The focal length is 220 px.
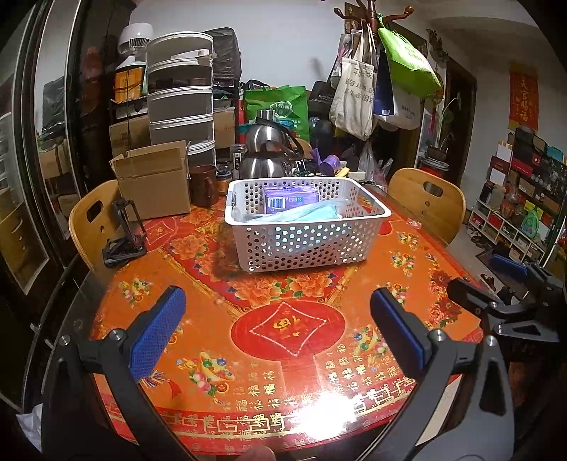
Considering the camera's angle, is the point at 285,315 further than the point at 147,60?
No

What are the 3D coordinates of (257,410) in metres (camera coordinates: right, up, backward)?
(-0.025, -0.231, -0.194)

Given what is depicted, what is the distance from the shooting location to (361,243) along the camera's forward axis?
39.4cm

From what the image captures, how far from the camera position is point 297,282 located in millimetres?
394

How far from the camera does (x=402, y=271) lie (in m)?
0.41

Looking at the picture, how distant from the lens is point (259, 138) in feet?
1.93

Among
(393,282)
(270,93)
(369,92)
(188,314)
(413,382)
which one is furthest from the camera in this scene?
(270,93)

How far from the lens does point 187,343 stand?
0.27m

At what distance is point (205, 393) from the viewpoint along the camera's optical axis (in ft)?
0.68

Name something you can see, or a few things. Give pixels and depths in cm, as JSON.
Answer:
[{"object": "white perforated basket", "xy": [305, 245], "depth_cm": 36.8}, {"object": "steel kettle", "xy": [266, 149], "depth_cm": 59.3}, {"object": "black phone stand", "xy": [125, 255], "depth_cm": 40.3}, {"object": "brown mug", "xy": [204, 184], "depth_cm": 61.1}, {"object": "purple soft pack", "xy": [289, 200], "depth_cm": 46.5}, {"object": "pale blue-green soft packet", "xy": [305, 215], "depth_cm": 42.6}]

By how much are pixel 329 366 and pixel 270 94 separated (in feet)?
4.20

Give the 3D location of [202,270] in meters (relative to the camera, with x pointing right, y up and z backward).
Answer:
(-0.152, -0.094, -0.413)

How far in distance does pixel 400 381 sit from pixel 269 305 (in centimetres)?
24.8

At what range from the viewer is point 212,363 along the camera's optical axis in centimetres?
24.9

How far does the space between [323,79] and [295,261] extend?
1.56 metres

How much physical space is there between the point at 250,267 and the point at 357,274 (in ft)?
0.70

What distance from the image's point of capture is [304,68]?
4.301ft

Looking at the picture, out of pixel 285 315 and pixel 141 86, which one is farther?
pixel 141 86
